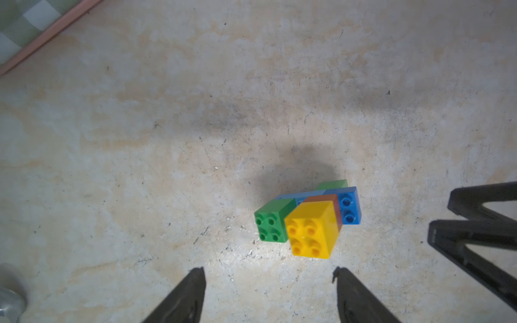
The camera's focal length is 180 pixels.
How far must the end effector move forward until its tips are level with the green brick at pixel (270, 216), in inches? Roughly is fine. 3 inches from the fingertips.
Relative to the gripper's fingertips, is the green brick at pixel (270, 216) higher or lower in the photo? The green brick at pixel (270, 216) is higher in the photo.
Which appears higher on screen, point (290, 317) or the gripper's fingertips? In the 2D image, the gripper's fingertips appear higher than point (290, 317).
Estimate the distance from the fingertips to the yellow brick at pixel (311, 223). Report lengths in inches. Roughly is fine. Around 2 inches, I'd say.
